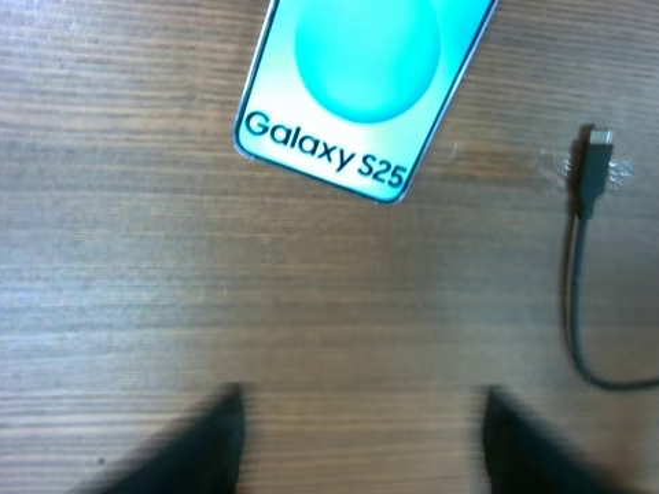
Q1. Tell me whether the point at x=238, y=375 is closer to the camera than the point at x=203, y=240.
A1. no

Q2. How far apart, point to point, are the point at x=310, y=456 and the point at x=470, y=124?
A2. ~20.0 centimetres

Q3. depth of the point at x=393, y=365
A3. ~23.1 centimetres

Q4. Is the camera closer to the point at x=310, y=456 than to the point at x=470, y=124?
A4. no

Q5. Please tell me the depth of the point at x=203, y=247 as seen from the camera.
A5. ~19.2 centimetres

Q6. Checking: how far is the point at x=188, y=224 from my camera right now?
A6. ~18.6 centimetres

